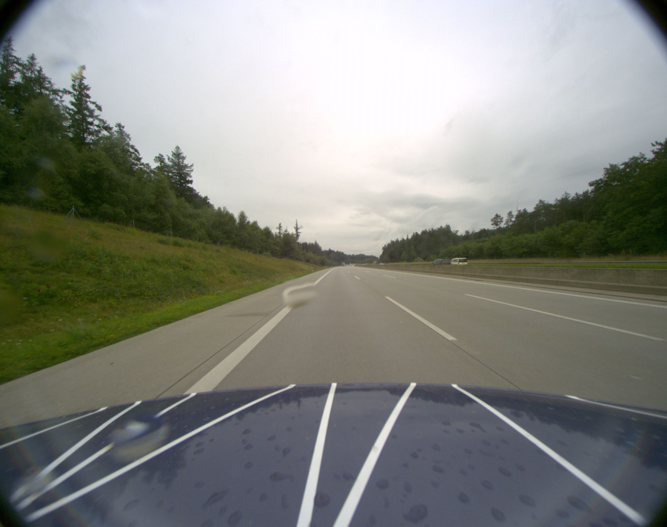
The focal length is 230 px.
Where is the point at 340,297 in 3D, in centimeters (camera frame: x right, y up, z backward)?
(25, -152, -1138)

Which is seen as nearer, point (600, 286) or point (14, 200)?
point (600, 286)

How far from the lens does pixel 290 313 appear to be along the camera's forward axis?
8.45 meters

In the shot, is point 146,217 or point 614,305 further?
point 146,217

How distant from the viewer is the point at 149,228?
1315 inches

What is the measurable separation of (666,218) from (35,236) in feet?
219

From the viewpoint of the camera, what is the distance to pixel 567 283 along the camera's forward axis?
1152 cm

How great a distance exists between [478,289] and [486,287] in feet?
5.60

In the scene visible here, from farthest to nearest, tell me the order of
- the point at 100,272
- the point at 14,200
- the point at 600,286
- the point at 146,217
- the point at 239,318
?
the point at 146,217 → the point at 14,200 → the point at 100,272 → the point at 600,286 → the point at 239,318

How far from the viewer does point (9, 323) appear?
21.9 feet

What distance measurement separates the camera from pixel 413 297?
1070cm

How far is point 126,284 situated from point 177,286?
2.45 m

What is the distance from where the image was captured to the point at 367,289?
1413 cm

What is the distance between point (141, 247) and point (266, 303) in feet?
55.3

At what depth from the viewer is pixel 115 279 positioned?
1155cm

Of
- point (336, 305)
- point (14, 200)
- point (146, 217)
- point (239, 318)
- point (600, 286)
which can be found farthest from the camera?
point (146, 217)

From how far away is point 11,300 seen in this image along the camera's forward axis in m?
7.53

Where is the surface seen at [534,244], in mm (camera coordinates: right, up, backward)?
(63156, 6979, -74117)

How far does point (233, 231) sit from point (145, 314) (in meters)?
51.5

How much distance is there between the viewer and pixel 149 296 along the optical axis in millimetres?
11114

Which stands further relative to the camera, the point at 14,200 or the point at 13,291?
the point at 14,200

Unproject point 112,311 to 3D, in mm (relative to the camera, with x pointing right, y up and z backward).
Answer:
(-8813, -1813, -9304)

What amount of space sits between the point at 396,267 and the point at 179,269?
36446 millimetres
